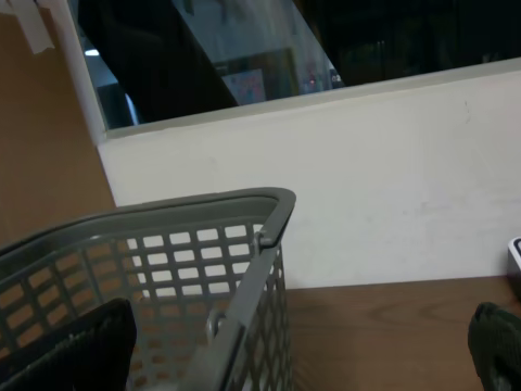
Lining my fingers up with the grey basket at [22, 292] takes a sideways move of 0.29 meters left.
To be level with the grey basket at [22, 292], the gripper must still advance 0.21 meters.
